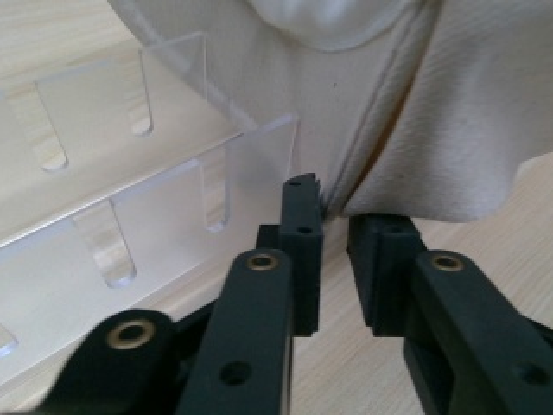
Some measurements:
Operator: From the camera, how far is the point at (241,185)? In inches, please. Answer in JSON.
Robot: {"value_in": 5.6}
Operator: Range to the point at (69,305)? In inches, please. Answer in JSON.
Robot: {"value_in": 5.1}
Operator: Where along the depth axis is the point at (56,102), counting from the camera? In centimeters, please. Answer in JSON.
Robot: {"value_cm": 15.2}
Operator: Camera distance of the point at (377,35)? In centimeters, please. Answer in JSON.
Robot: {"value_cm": 7.9}
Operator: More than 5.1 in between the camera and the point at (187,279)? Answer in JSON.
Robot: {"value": true}
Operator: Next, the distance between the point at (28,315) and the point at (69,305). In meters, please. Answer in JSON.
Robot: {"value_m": 0.012}
